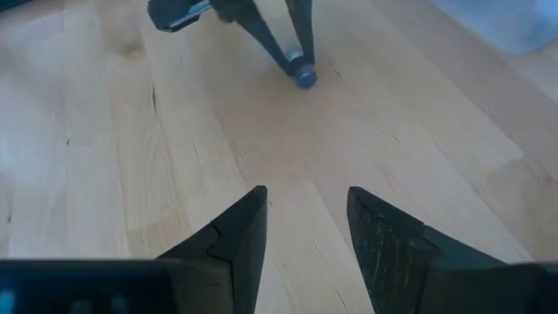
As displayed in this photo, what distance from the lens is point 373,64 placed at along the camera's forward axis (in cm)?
26.0

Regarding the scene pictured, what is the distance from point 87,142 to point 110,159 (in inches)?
1.44

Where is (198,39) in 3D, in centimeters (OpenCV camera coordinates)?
(-8.8, -12.7, 31.7)

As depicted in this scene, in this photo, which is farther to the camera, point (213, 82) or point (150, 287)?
point (213, 82)

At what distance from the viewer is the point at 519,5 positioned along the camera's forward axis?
217mm

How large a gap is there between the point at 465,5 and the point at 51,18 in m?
0.491

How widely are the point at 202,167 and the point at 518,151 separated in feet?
0.761

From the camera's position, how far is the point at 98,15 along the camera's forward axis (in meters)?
0.373

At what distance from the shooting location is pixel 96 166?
0.256m

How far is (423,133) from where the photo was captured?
0.219 m

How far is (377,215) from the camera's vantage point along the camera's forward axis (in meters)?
0.080

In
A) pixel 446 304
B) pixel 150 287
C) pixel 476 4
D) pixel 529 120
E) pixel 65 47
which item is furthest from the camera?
pixel 65 47

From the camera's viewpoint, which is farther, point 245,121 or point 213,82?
point 213,82

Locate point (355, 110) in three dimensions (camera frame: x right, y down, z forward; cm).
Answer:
(6.2, -3.8, 23.9)

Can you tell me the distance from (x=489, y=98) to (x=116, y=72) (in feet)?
1.155

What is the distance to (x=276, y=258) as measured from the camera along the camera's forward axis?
19.3 cm

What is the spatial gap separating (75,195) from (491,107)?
1.119 ft

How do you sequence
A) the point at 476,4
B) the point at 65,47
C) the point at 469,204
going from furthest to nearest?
the point at 65,47 → the point at 476,4 → the point at 469,204

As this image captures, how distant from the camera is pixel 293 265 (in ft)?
0.623

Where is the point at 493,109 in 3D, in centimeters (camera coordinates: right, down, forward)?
(16.4, -3.6, 21.9)

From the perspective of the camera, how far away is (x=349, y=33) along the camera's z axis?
0.284 meters

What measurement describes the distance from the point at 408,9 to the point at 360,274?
25.6cm
